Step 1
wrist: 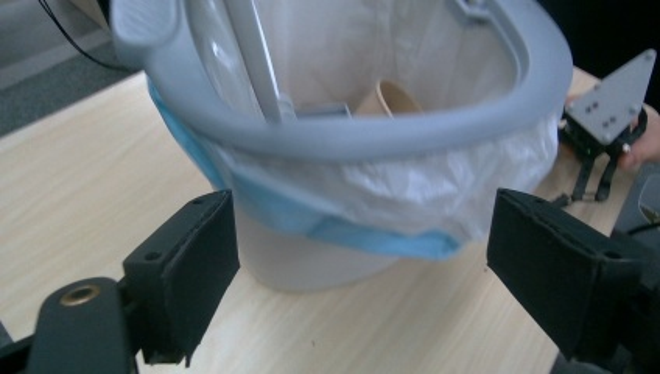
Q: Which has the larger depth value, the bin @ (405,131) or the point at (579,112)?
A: the point at (579,112)
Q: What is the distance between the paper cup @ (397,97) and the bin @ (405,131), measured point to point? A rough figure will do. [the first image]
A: 18cm
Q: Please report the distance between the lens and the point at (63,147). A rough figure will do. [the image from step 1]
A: 39cm
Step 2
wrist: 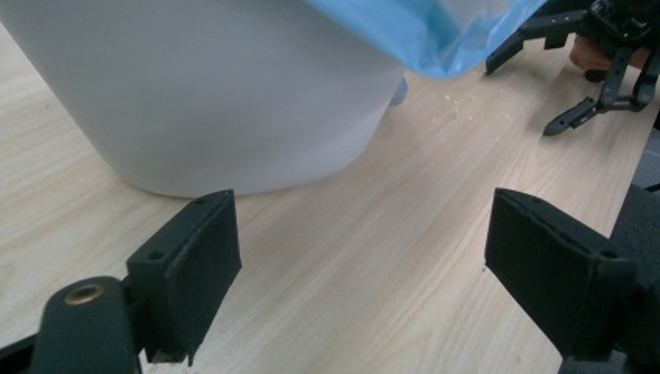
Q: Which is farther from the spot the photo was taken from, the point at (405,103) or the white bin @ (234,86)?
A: the point at (405,103)
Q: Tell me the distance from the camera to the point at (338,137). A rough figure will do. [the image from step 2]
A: 19cm
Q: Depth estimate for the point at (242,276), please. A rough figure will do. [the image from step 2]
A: 19cm
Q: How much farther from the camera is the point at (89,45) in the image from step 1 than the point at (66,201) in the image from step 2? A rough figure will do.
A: 119cm
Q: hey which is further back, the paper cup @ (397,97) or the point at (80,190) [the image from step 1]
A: the point at (80,190)
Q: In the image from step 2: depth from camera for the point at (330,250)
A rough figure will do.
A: 21cm
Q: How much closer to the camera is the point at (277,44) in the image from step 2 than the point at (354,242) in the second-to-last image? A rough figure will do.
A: 6cm
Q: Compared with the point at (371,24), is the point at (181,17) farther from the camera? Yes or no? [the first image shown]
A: no
